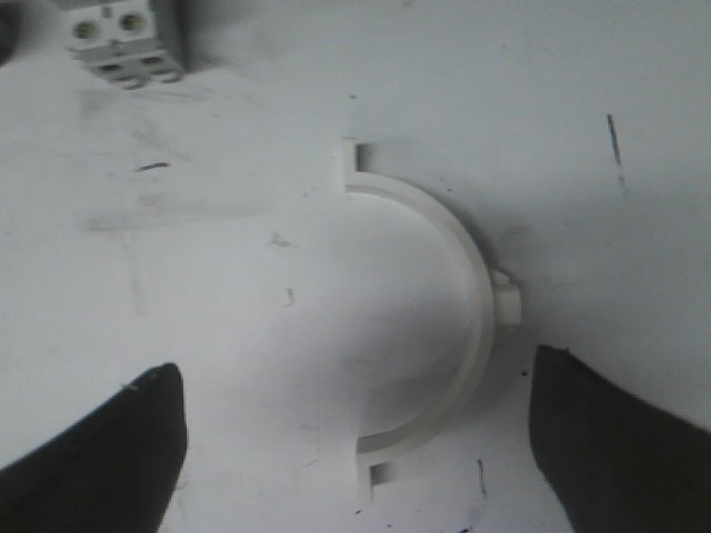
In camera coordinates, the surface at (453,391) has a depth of 237 millimetres.
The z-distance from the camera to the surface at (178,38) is 249 millimetres.
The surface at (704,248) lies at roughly 249 millimetres from the camera.
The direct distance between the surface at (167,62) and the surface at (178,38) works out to 19 millimetres.
